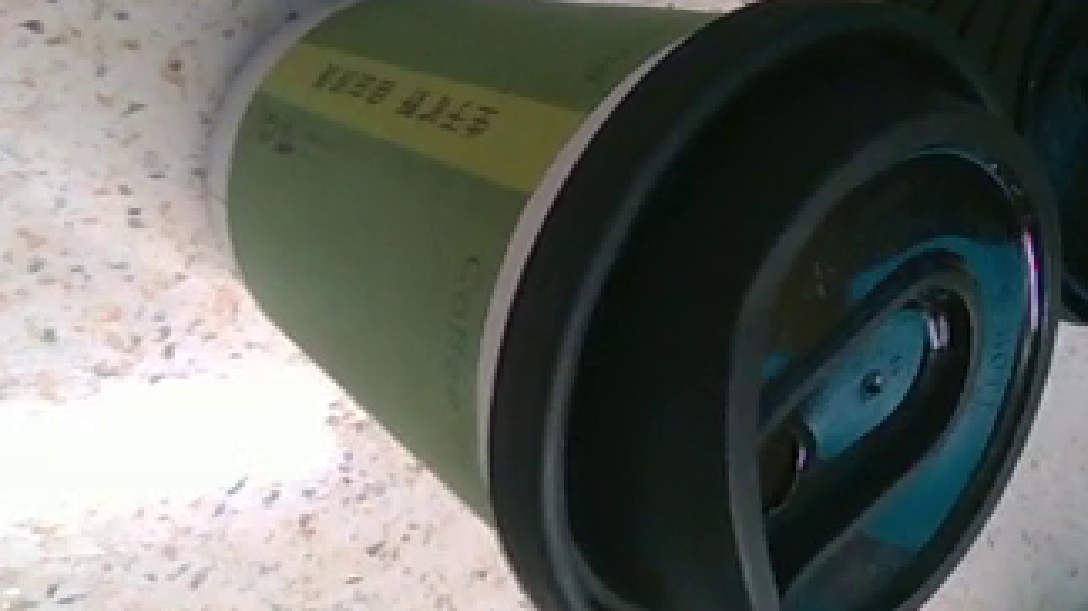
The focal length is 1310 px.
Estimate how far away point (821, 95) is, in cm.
14.6
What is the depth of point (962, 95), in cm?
16.1
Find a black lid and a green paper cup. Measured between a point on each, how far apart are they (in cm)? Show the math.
Black lid: pixel (767, 438), depth: about 14.0 cm
Green paper cup: pixel (686, 283), depth: about 13.2 cm
Gap in the image plane: about 1.9 cm
Depth gap = 14.0 - 13.2 = 0.8 cm
Straight-line distance = sqrt(gap in the image plane^2 + depth gap^2) = sqrt(1.9^2 + 0.8^2) = 2.1 cm
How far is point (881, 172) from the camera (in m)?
0.141
